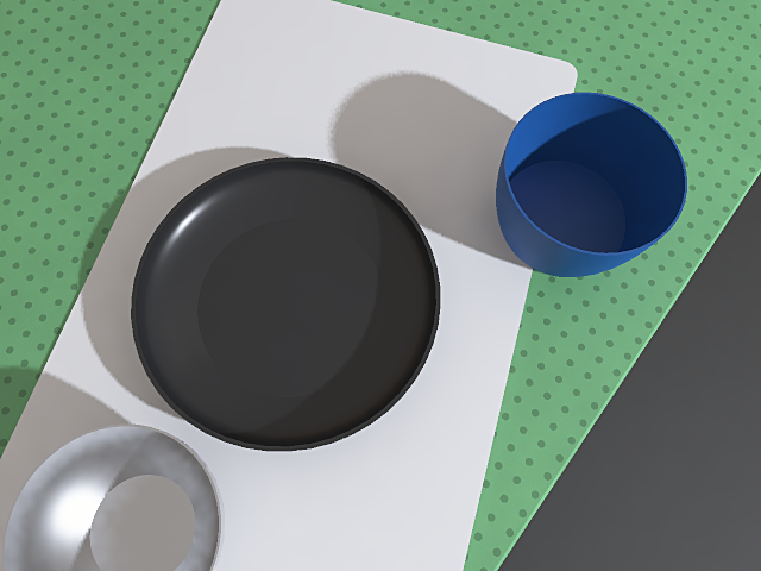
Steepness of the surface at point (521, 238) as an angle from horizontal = 84 degrees
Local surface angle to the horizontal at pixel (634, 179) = 78 degrees
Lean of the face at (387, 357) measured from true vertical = 69 degrees
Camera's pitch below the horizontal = 71 degrees
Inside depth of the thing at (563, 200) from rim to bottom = 5.9 centimeters
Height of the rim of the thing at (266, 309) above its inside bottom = 2.2 centimeters
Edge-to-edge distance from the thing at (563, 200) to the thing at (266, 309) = 4.5 centimeters
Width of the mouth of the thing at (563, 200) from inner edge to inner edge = 9.8 centimeters
